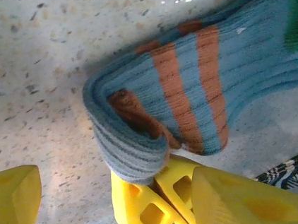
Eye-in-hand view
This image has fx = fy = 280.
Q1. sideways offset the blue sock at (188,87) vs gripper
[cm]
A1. That's 3.3 cm to the right.

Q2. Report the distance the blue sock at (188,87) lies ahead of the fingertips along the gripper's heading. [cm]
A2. 4.3 cm or so.

